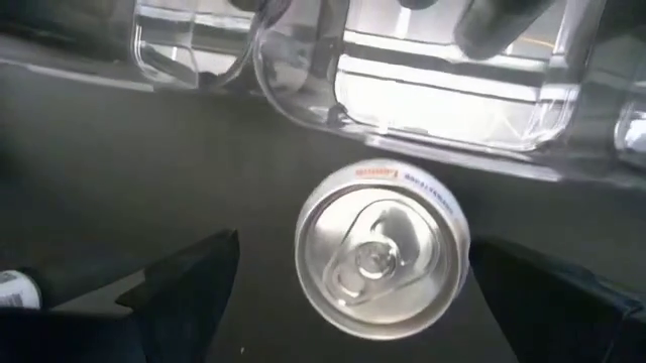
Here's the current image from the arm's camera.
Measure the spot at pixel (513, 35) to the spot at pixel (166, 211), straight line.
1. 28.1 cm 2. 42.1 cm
1
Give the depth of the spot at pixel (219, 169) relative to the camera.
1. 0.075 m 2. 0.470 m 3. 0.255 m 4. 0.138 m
3
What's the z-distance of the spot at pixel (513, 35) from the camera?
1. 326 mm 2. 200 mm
2
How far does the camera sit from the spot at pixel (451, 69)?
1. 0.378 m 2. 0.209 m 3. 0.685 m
2
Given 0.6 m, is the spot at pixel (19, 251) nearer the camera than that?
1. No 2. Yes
2
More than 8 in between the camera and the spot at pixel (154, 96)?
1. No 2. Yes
2
